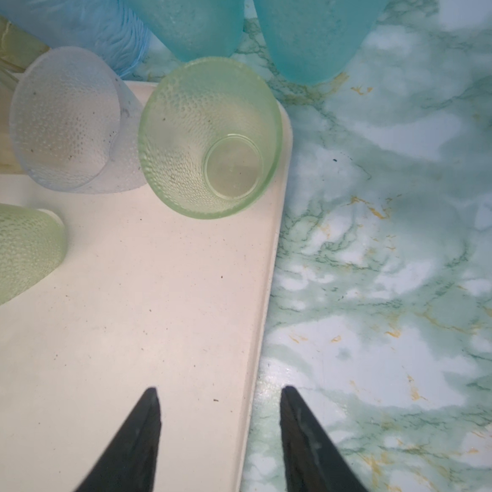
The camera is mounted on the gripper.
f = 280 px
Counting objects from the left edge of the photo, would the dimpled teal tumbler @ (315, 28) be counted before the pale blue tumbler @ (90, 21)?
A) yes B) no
B)
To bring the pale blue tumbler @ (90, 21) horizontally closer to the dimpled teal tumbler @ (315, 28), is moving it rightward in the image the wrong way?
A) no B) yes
A)
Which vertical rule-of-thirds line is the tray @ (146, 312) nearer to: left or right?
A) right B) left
B)
